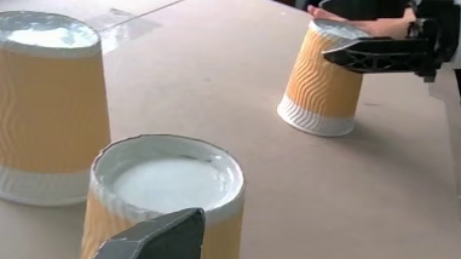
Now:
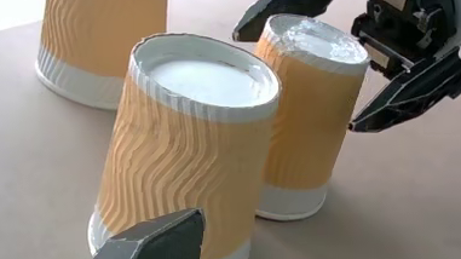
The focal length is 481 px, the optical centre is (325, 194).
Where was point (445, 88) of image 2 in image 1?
moved
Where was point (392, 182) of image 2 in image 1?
[360, 226]
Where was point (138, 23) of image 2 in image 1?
[80, 116]
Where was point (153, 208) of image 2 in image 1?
out of view
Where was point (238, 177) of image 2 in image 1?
out of view
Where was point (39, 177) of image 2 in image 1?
out of view
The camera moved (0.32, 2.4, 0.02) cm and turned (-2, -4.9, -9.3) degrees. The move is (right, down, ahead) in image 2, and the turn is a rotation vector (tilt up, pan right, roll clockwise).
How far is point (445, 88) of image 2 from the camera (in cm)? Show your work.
Match in image 1: it moved, so can't triangulate
Depth by eye ≈ 27.0 cm
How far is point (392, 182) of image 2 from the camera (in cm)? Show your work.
Match in image 1: (360, 226)
Lens distortion: small
Corrected for the turn = (360, 226) rotated by (2, 4.9, 9.3) degrees = (397, 218)
Parallax in y = 218 - 182 = 36 px
Pixels from centre = 218 - 194 = 24 px
Depth = (focal length * move down - pixels from centre * move ahead) / parallax = (481 * 2.4 - 24 * 0.02) / 36 = (1154.4 - 0.48) / 36 = 1153.92 / 36 = 32.1 cm
